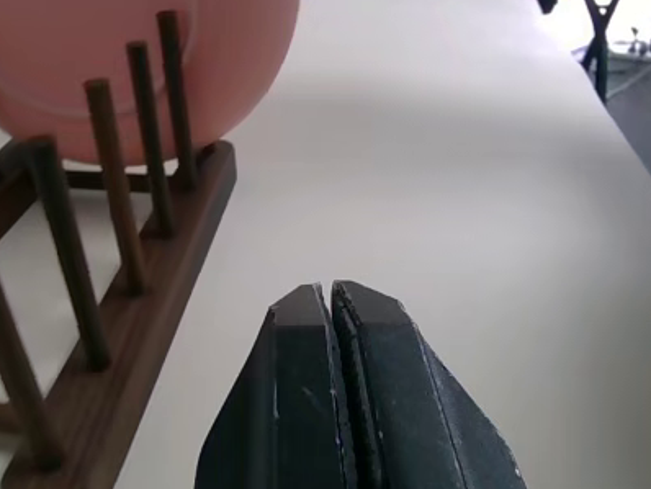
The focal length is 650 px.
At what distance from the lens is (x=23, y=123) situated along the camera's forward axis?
309mm

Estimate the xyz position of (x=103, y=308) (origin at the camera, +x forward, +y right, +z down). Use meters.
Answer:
(0.231, -0.081, 0.023)

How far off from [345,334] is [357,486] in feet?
0.07

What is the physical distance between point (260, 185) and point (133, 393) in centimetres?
15.5

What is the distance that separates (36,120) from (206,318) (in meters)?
0.14

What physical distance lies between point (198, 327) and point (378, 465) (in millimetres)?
190

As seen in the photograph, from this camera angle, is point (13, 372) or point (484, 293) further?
point (484, 293)

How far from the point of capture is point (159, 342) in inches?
9.00

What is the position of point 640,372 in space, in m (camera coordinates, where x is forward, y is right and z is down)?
(0.231, 0.107, 0.044)

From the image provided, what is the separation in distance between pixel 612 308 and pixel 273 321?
212 millimetres

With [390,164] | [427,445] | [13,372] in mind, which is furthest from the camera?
[390,164]

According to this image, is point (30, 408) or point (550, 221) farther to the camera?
point (550, 221)

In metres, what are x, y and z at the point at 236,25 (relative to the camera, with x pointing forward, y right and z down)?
(0.273, -0.038, -0.093)

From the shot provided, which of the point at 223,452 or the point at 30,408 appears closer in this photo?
the point at 223,452

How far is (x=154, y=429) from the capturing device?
0.673ft

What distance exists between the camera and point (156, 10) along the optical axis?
26.9cm

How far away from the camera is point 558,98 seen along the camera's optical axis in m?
0.43

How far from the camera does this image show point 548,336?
24.5 centimetres

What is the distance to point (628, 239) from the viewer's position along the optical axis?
0.978ft

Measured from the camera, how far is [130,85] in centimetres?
29.0

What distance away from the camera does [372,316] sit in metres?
0.08

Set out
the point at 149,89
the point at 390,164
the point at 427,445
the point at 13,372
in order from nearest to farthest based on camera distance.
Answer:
the point at 427,445 < the point at 13,372 < the point at 149,89 < the point at 390,164
